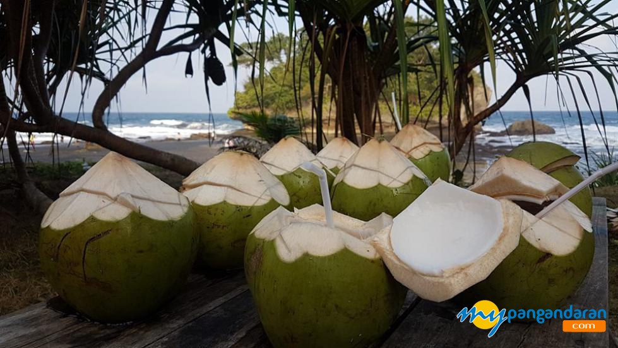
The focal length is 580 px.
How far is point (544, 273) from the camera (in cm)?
72.3
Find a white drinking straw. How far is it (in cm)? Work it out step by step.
Pixel: (322, 190)
Edges: (310, 162), (334, 227)
Apparent size = sqrt((334 - 310)^2 + (227 - 162)^2) = 69 px
Real size ≈ 8.0 cm
Depth = focal length * real size / apparent size = 580 * 8.0 / 69 = 67.2 cm
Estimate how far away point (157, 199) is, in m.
0.76
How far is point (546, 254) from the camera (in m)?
0.72
